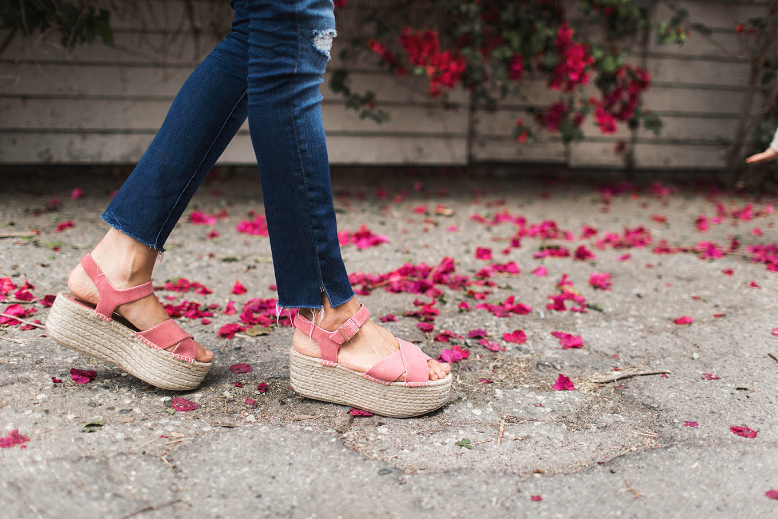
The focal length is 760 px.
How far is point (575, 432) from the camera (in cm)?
116.9
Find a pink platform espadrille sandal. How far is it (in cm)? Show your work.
Position in the image: (125, 336)
Edges: (56, 297), (205, 376)
Span in the image = √((205 - 56)² + (376 - 297)²) = 169 px
True span ≈ 25.5 cm
Distance = focal length · true span / span in the image = 760 · 25.5 / 169 = 114.7 cm
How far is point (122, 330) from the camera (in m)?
1.153
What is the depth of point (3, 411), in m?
1.110
